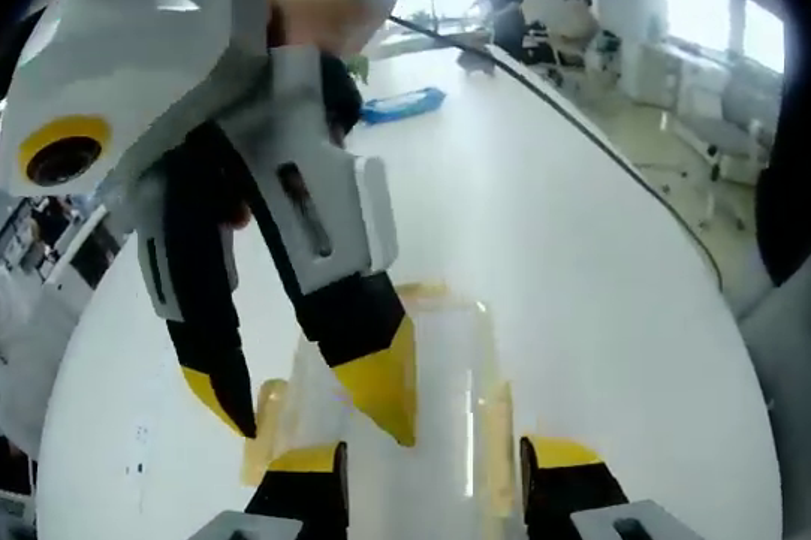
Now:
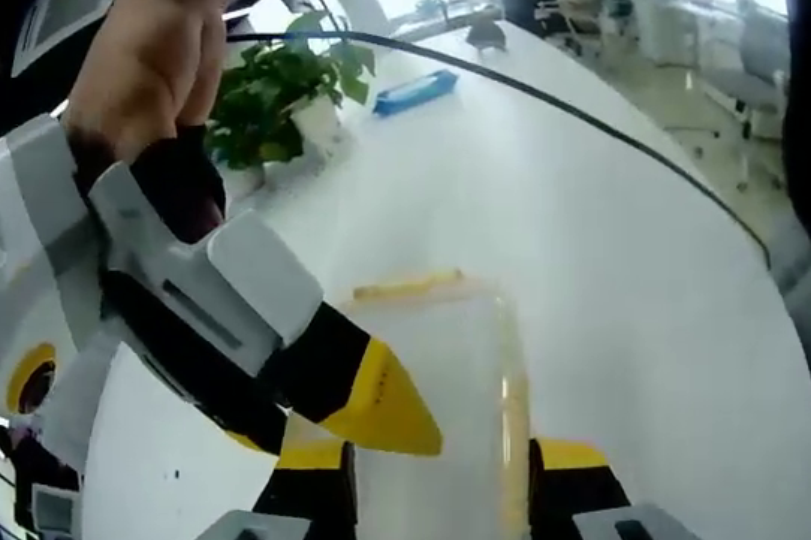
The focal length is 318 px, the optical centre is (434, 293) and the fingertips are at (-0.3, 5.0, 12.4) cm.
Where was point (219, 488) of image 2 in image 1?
[187, 485]
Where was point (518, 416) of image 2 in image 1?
[500, 416]
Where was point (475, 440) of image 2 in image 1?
[451, 439]
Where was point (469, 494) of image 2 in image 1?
[446, 488]
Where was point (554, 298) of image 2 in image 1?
[528, 313]
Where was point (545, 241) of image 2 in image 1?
[521, 261]
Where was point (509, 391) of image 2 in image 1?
[490, 393]
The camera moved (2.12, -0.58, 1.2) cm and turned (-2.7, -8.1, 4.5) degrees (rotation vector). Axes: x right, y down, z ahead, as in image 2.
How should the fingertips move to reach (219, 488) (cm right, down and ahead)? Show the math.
Match in image 1: (187, 485)
Lens distortion: too large to triangulate
Depth ≈ 20.2 cm
Right of the camera ≈ -20.1 cm
Down from the camera ≈ 18.2 cm
From the fingertips = (right, down, depth) − fingertips = (-20.1, 18.2, 20.2) − (-0.3, 5.0, 12.4) = (-19.8, 13.2, 7.8) cm
Would the fingertips close on that exact spot? no
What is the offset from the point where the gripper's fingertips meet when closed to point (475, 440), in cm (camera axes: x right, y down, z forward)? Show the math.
Match in image 1: (451, 439)
Lens distortion: small
With the camera's turn undone = (451, 439) rotated by (2.7, 8.1, -4.5) degrees = (507, 420)
Disparity in x = 507 − 475 = 32 px
Pixels from centre = 507 − 434 = 73 px
Depth = (focal length × move right − pixels from centre × move ahead) / disparity = (318 × 2.12 − 73 × 1.2) / 32 = (674.16 − 87.6) / 32 = 586.56 / 32 = 18.3 cm
Right of the camera ≈ 2.5 cm
Down from the camera ≈ 9.2 cm
From the fingertips = (right, down, depth) − fingertips = (2.5, 9.2, 18.3) − (-0.3, 5.0, 12.4) = (2.8, 4.2, 5.9) cm
Would the fingertips close on that exact spot? no
